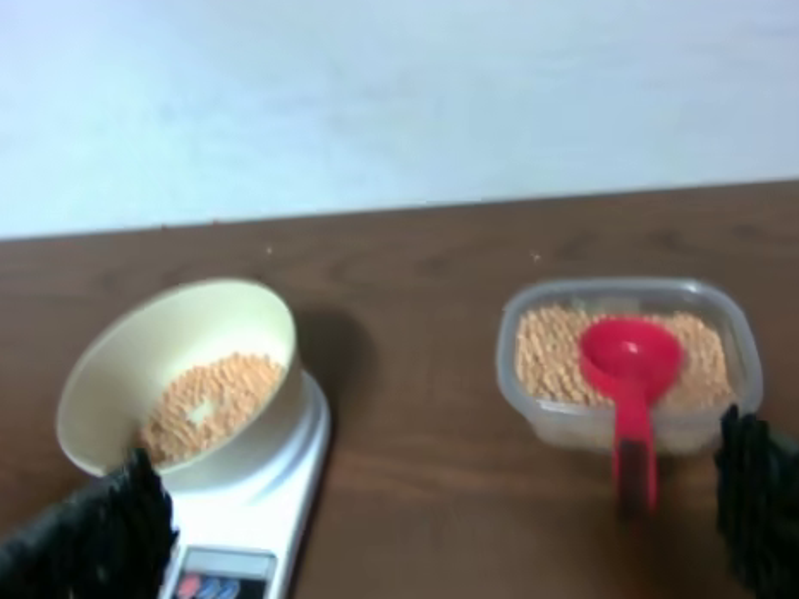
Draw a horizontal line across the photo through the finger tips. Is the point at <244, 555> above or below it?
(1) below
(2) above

1

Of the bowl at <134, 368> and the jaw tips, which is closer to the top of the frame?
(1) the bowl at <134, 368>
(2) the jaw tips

1

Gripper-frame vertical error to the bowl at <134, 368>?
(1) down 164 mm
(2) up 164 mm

1

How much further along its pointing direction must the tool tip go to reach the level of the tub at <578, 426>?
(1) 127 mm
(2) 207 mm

2

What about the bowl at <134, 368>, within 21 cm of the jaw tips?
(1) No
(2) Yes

1

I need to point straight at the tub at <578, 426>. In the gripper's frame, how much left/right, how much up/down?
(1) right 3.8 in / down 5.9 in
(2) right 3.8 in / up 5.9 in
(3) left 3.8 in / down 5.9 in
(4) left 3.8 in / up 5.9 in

1

